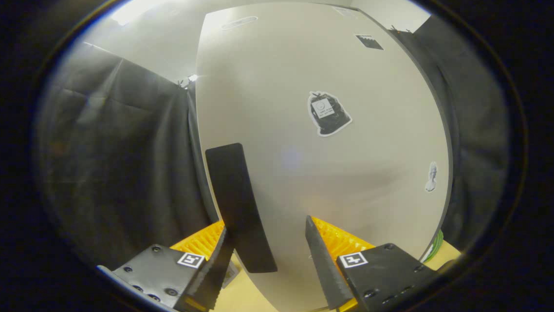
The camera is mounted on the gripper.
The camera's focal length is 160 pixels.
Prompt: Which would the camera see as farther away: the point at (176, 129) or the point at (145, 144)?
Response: the point at (176, 129)

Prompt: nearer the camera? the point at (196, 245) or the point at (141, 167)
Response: the point at (196, 245)

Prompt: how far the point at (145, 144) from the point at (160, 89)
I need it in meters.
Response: approx. 0.395 m

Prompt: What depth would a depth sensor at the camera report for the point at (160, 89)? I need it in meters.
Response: approx. 0.661 m

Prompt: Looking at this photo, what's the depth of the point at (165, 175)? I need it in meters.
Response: approx. 0.649 m

